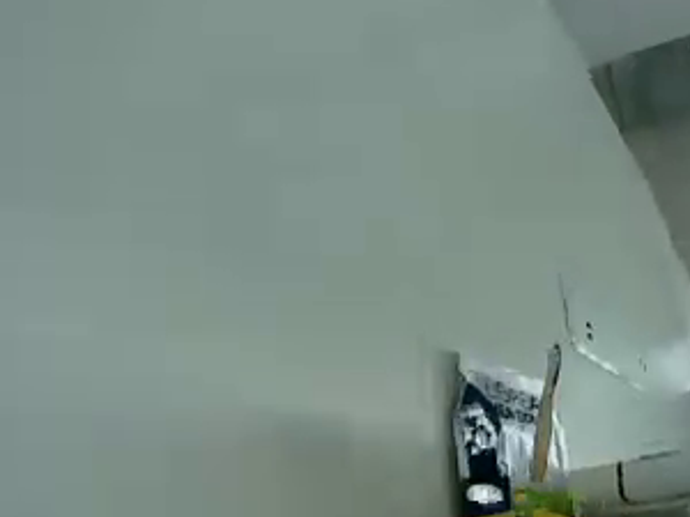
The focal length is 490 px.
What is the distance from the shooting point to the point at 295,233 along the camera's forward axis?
18.3cm

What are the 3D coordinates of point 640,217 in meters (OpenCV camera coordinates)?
(0.567, -0.090, 0.818)

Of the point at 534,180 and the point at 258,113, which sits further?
the point at 534,180

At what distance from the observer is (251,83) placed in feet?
0.611

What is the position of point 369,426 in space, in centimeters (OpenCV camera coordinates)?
(0.7, 6.3, 17.9)

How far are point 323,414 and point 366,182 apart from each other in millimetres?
108

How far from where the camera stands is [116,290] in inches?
4.99

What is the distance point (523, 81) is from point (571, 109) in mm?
189

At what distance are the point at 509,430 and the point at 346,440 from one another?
10.3cm

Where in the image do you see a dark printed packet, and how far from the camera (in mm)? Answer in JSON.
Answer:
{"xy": [497, 428], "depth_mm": 219}

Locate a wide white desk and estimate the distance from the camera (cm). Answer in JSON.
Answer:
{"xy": [152, 217], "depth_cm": 14.2}

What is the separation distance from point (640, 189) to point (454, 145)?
0.852 meters

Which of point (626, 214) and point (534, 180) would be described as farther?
point (626, 214)

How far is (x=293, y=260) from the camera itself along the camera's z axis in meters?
0.179

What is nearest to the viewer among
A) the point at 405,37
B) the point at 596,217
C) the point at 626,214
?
the point at 405,37

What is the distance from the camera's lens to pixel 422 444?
0.195 meters

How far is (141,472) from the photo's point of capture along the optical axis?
11.4 centimetres

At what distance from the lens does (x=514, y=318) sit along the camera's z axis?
0.293 m

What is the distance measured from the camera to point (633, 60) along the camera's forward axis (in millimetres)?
2739
